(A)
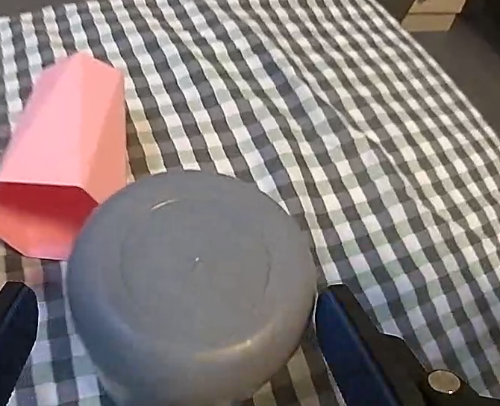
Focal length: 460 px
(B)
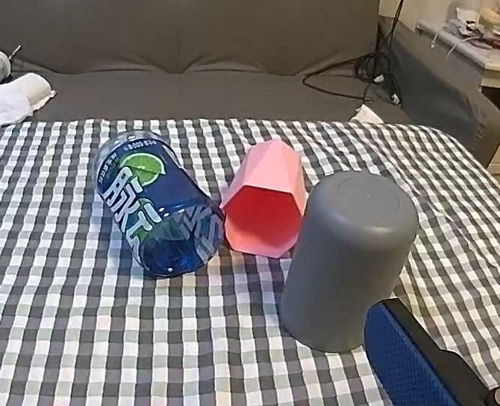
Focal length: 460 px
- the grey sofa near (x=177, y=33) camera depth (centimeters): 113.3
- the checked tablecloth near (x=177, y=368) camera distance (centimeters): 26.4
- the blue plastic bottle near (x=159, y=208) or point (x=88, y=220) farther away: point (x=88, y=220)
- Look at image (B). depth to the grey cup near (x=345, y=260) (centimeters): 24.6
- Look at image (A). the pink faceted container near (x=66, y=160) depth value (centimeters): 17.4
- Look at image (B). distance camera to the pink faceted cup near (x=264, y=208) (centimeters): 33.8
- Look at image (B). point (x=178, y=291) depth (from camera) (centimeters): 31.6
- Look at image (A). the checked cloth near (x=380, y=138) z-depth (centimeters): 30.1
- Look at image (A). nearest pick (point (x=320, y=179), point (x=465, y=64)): point (x=320, y=179)
